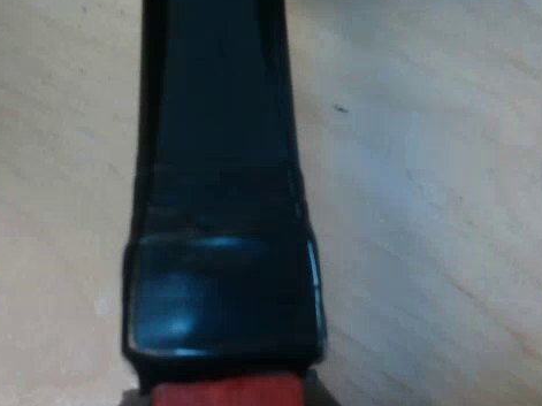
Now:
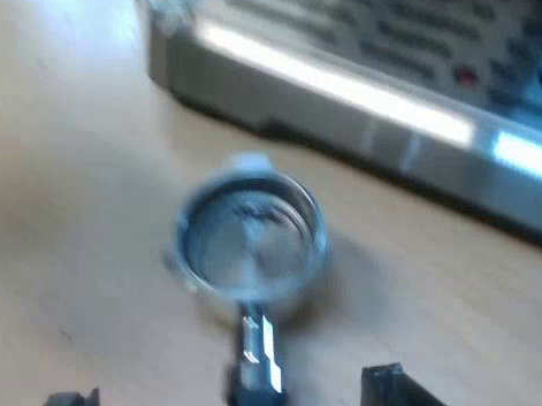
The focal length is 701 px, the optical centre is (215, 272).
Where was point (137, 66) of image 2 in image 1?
out of view
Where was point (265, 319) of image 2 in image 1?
out of view
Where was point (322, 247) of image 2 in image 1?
out of view
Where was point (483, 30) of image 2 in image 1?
out of view
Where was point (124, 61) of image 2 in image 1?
out of view
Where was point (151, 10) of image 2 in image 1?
out of view
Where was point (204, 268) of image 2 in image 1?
out of view
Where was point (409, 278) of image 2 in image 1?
out of view
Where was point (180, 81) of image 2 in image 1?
out of view
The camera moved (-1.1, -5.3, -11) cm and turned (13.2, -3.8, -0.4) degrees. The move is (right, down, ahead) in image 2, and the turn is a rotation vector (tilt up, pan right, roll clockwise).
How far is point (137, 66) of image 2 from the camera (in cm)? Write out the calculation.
Match in image 1: out of view, so can't triangulate
Depth ≈ 41.7 cm
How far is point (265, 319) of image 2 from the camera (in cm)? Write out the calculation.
Match in image 1: out of view, so can't triangulate
Depth ≈ 27.7 cm
